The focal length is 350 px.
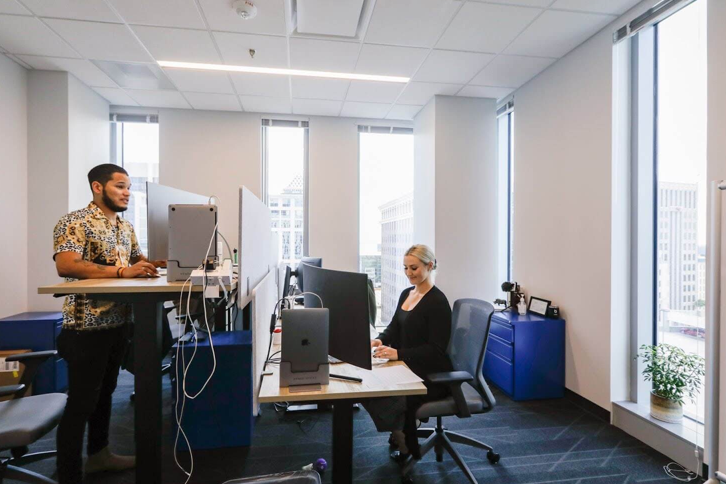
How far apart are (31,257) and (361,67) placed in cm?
347

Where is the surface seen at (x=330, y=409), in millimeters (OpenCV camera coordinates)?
(-263, 1320, 2742)

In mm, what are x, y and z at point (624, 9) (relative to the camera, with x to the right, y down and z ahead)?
(1758, -1567, 2441)

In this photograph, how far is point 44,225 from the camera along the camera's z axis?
3106 millimetres

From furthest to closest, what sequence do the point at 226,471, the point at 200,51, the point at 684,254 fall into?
the point at 200,51 → the point at 684,254 → the point at 226,471

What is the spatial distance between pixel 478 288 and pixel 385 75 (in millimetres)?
2417

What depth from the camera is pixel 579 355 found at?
2870 mm

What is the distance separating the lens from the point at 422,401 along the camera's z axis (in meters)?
1.83

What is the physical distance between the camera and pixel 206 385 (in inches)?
81.8

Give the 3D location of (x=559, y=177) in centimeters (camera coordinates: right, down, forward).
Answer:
(167, -55, 306)

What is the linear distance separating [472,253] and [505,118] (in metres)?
1.59

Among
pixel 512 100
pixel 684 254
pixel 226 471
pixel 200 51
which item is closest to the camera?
pixel 226 471

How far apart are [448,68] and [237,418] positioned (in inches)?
129

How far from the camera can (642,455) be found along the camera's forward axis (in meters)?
2.25

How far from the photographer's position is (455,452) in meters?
2.00

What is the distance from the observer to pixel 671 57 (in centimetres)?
243

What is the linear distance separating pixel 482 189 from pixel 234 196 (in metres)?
2.90

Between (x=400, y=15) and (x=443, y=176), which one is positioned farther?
(x=443, y=176)

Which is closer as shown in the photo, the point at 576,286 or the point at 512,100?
the point at 576,286

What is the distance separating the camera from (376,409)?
5.84 ft

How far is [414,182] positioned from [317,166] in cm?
125

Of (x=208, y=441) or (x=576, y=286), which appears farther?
(x=576, y=286)

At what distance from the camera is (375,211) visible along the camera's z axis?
4570 millimetres
